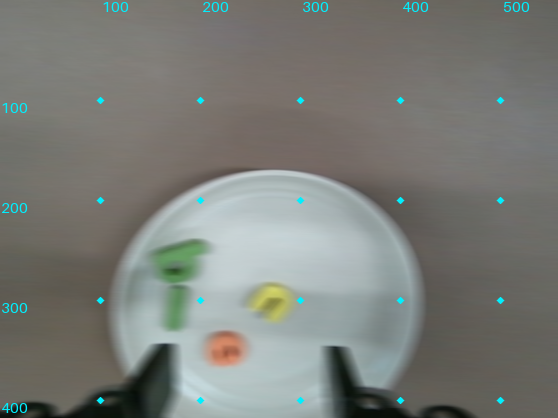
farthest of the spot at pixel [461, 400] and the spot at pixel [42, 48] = spot at pixel [461, 400]
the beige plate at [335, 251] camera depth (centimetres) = 26.2
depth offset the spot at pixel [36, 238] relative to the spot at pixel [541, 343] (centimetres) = -5.0
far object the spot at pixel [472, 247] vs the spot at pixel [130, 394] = spot at pixel [472, 247]
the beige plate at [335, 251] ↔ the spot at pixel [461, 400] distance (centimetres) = 17.2
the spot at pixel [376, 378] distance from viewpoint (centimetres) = 27.4
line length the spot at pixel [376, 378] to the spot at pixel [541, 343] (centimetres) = 14.1
